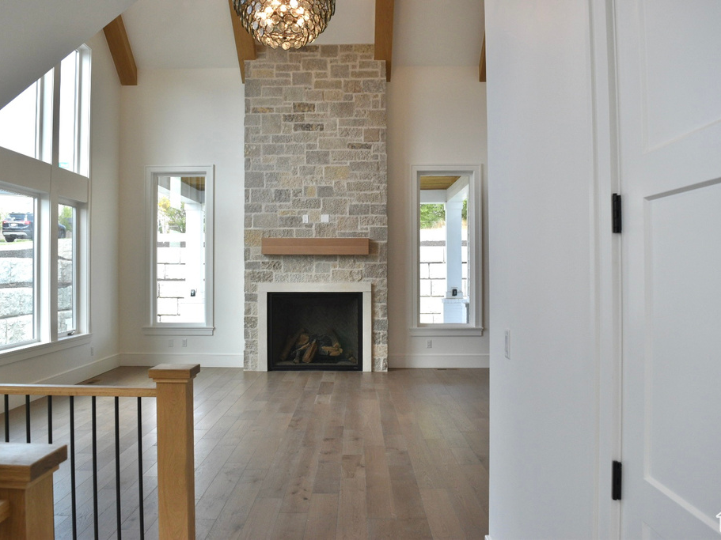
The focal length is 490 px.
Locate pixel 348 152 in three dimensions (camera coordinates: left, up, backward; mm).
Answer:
(151, 1470, -6104)

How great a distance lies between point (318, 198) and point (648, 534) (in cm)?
538

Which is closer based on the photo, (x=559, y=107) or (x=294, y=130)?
(x=559, y=107)

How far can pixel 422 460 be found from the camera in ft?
10.6

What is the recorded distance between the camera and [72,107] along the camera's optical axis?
17.8 feet

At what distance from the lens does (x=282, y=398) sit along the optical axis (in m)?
4.80

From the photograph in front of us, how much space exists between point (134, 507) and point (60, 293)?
355 cm

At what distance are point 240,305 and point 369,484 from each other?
13.1 feet

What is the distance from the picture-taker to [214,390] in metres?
5.07

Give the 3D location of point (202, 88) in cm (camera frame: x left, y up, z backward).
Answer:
(209, 241, -641)

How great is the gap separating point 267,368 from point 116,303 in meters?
2.18

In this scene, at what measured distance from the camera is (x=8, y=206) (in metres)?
4.49

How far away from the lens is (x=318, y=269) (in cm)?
609

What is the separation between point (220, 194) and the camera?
637 centimetres

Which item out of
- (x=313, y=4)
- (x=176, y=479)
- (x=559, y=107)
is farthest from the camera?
(x=313, y=4)

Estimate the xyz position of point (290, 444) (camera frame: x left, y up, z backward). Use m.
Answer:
(0.50, -1.25, -3.48)

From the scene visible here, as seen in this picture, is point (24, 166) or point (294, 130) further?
point (294, 130)

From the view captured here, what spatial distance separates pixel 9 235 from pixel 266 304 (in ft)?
8.97

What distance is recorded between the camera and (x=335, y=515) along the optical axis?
2470mm

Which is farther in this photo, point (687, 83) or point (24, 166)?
point (24, 166)

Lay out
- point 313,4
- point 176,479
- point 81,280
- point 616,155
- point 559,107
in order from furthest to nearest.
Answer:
point 81,280
point 313,4
point 176,479
point 559,107
point 616,155

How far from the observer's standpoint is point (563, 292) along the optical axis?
4.46 feet

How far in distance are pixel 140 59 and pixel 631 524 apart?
7116 millimetres
